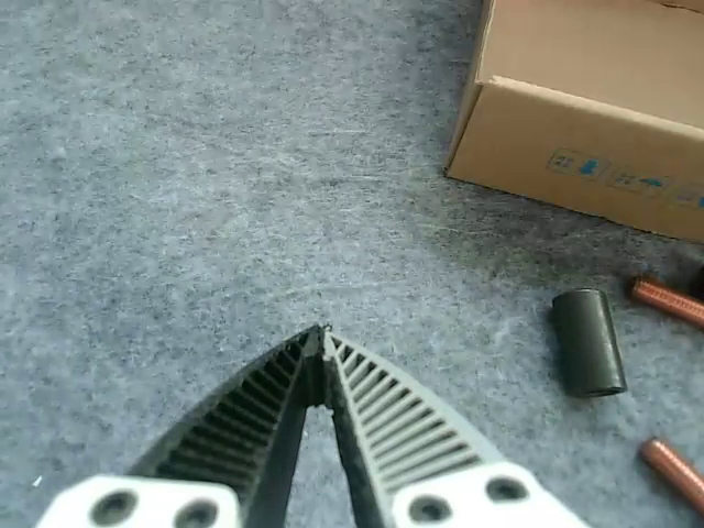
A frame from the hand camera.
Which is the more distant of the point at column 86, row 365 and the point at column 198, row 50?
When the point at column 86, row 365 and the point at column 198, row 50 are compared by camera distance, the farther is the point at column 198, row 50.
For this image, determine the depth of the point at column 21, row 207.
The point at column 21, row 207 has a depth from the camera of 7.5 in.
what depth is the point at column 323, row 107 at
The point at column 323, row 107 lies at roughly 8.6 in from the camera.
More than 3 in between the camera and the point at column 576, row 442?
Yes
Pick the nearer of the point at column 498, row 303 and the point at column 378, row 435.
For the point at column 498, row 303 versus the point at column 378, row 435, closer to the camera is the point at column 378, row 435.
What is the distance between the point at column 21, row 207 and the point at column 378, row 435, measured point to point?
The actual distance between the point at column 21, row 207 and the point at column 378, row 435 is close to 6.8 in.
